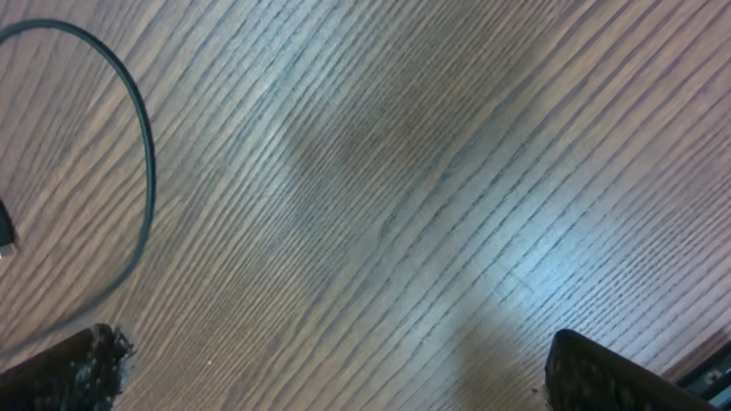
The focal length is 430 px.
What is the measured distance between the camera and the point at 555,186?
0.234 metres

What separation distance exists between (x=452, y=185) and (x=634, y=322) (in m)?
0.138

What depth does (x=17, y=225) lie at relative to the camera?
0.794 ft

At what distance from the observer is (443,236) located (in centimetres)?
24.3

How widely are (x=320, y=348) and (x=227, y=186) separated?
11.5cm

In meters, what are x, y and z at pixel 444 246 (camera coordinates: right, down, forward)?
(0.044, 0.023, 0.245)

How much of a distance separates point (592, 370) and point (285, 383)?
9.06 inches

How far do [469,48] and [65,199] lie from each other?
23.9 centimetres

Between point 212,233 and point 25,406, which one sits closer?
point 25,406

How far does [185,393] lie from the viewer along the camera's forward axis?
10.91 inches

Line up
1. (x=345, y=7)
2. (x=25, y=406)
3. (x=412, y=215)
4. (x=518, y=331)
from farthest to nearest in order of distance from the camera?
(x=518, y=331) → (x=412, y=215) → (x=345, y=7) → (x=25, y=406)

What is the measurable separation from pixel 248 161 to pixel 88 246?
11.4cm

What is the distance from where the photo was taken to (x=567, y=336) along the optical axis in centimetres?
9.2

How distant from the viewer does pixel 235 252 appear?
24.6 centimetres

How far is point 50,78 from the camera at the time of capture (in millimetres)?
217

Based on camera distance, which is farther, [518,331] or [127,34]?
[518,331]

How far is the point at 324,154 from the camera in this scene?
0.751 ft

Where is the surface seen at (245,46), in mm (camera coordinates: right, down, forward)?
(-61, -81, 212)

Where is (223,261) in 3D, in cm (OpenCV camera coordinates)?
(-8.4, 3.3, 24.8)

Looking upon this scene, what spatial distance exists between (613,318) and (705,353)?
6.1 centimetres

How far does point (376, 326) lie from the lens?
0.261 meters

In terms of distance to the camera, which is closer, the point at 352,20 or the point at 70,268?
the point at 352,20

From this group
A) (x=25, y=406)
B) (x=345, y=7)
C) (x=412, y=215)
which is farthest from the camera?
(x=412, y=215)
